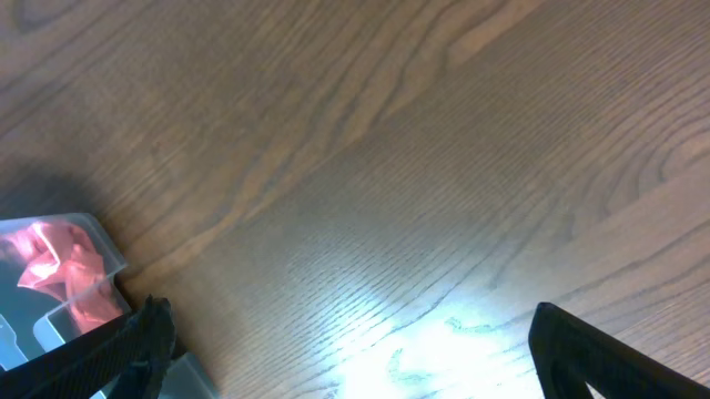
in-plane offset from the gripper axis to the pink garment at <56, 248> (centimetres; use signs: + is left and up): [23.8, -8.4]
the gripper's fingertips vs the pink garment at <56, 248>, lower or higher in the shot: lower
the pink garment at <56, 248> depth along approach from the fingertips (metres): 0.169
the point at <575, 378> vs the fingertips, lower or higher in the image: lower
